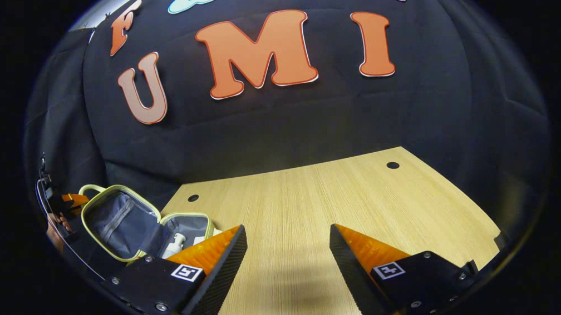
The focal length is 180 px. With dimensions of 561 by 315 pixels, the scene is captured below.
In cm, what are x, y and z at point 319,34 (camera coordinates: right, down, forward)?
(12.8, -46.6, 44.9)

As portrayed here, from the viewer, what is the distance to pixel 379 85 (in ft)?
1.804

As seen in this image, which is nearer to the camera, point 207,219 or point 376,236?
point 376,236

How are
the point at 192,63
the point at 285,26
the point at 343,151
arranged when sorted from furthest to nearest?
the point at 343,151
the point at 192,63
the point at 285,26

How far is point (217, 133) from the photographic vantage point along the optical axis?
0.675m

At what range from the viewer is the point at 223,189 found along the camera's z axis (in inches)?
29.40

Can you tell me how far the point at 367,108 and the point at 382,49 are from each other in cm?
28.4

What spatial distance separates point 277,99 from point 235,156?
1.080ft

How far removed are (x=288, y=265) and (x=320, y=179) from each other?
0.410m

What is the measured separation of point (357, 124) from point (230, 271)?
0.699 m

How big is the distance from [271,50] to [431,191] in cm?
78.6

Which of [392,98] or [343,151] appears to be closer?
[392,98]

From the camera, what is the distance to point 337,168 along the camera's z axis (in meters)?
0.727

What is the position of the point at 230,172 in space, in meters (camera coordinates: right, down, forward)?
(-0.233, 0.080, 0.797)

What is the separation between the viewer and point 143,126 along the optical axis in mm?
593

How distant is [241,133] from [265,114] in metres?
0.130

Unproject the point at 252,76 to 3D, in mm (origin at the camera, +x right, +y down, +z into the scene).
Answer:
(-97, -311, 544)

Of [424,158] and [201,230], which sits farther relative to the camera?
[424,158]

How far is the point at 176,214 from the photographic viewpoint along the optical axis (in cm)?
54.8

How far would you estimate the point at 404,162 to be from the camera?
0.645 meters

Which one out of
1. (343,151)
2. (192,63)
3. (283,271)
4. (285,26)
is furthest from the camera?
(343,151)

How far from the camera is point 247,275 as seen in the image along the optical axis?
35.5 cm

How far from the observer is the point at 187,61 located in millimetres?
496
